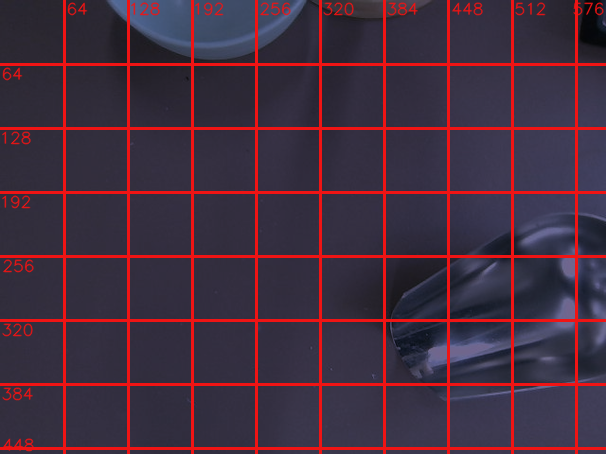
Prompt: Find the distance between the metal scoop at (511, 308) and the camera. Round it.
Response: 26 centimeters.

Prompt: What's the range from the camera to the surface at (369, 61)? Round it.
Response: 30 centimeters.

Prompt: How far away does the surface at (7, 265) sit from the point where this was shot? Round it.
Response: 29 centimeters.

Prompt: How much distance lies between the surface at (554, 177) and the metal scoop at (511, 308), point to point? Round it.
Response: 10 centimeters.

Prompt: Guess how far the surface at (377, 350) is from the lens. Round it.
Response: 29 centimeters.

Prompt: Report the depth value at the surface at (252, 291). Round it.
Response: 29 centimeters.

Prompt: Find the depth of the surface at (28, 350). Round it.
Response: 29 centimeters.

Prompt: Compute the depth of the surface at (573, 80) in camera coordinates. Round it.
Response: 30 centimeters.

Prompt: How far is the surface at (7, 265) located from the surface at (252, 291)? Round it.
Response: 16 centimeters.

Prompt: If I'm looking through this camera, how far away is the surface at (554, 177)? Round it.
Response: 29 centimeters.

